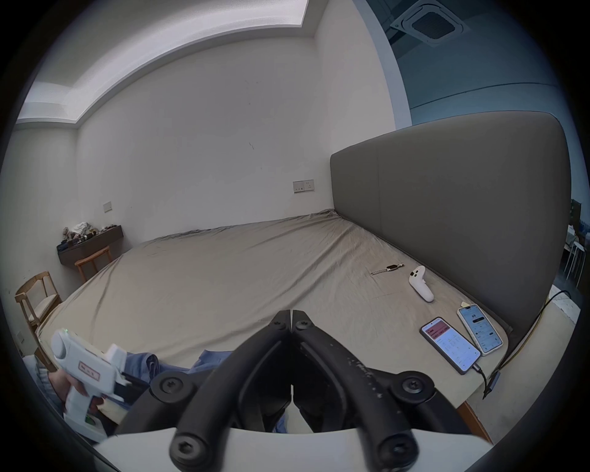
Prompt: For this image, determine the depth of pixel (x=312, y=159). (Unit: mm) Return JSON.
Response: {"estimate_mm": 1387}

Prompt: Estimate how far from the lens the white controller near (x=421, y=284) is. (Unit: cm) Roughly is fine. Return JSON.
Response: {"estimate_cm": 41}

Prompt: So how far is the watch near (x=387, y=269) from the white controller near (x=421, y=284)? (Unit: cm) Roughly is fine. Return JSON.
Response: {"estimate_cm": 15}

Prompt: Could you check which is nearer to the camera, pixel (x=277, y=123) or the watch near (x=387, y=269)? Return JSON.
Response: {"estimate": "watch near (x=387, y=269)"}

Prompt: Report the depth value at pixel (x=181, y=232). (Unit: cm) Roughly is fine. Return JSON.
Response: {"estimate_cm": 142}

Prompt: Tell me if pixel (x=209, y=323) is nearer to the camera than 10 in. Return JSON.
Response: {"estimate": false}

